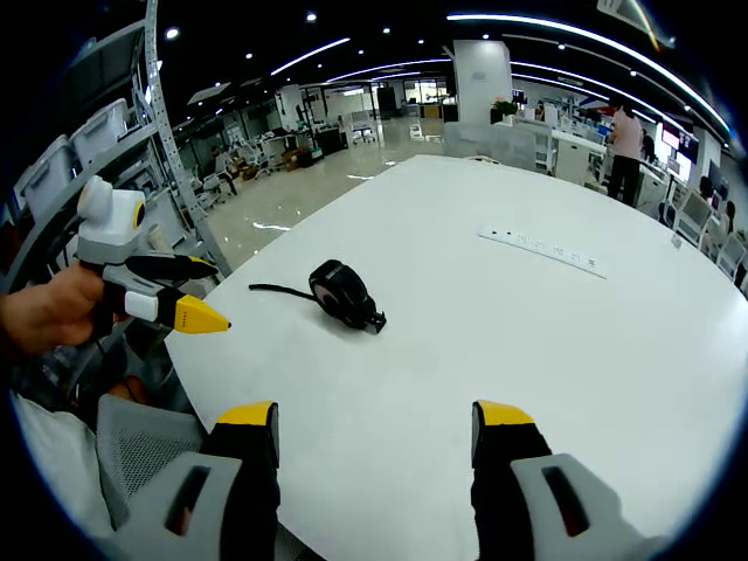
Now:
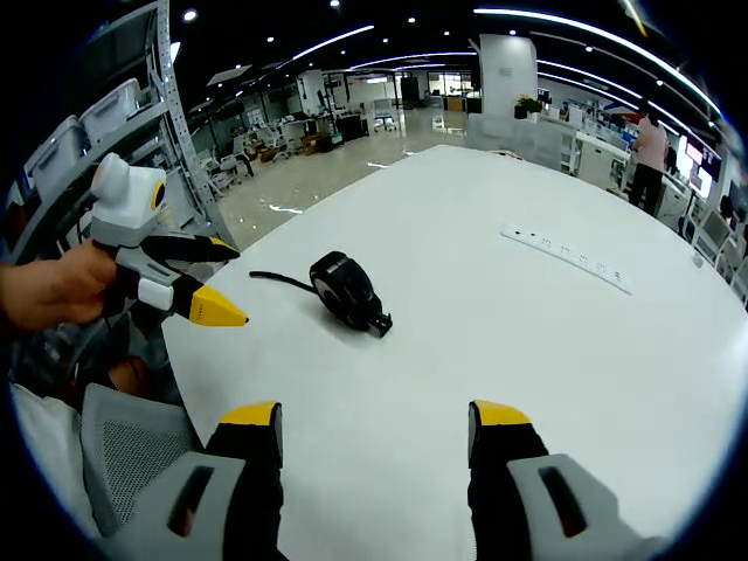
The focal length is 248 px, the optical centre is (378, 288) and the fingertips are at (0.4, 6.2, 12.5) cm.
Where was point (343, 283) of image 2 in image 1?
[341, 286]
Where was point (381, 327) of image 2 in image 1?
[376, 324]
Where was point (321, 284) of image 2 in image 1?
[321, 290]
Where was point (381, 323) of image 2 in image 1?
[376, 321]
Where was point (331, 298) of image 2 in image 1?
[330, 302]
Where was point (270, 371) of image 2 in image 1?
[275, 376]
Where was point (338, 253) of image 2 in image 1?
[334, 261]
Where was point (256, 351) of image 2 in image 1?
[261, 358]
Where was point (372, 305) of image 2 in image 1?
[367, 306]
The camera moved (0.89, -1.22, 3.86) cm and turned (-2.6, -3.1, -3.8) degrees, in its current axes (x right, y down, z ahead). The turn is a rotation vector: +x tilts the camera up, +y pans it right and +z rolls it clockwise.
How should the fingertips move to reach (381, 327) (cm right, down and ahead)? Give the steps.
In image 1: (376, 324)
Lens distortion: small
Without the rotation = (376, 324) rotated by (2.6, 3.1, 3.8) degrees = (387, 313)
Shift in y = 313 - 327 = -14 px
Pixels from centre = 313 - 288 = 25 px
Depth = (focal length * move down - pixels from centre * move ahead) / shift = (248 * (-1.22) - 25 * 3.86) / (-14) = (-302.56 - 96.5) / (-14) = -399.06 / (-14) = 28.5 cm
Right of the camera = (x - centre x) * depth / focal length = (381 - 378) * 28.5 / 248 = 0.3 cm
Down from the camera = (y - centre y) * depth / focal length = (327 - 288) * 28.5 / 248 = 4.5 cm
From the fingertips = (right, down, depth) - fingertips = (0.3, 4.5, 28.5) - (0.4, 6.2, 12.5) = (-0.1, -1.7, 16.0) cm
Between the fingers? no
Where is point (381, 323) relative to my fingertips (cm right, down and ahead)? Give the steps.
In image 1: (376, 321)
Lens distortion: small
Without the rotation = (376, 321) rotated by (2.6, 3.1, 3.8) degrees = (388, 310)
Shift in y = 310 - 323 = -13 px
Pixels from centre = 310 - 288 = 22 px
Depth = (focal length * move down - pixels from centre * move ahead) / shift = (248 * (-1.22) - 22 * 3.86) / (-13) = (-302.56 - 84.92) / (-13) = -387.48 / (-13) = 29.8 cm
Right of the camera = (x - centre x) * depth / focal length = (381 - 378) * 29.8 / 248 = 0.4 cm
Down from the camera = (y - centre y) * depth / focal length = (323 - 288) * 29.8 / 248 = 4.2 cm
From the fingertips = (right, down, depth) - fingertips = (0.4, 4.2, 29.8) - (0.4, 6.2, 12.5) = (0.0, -2.0, 17.3) cm
Between the fingers? no
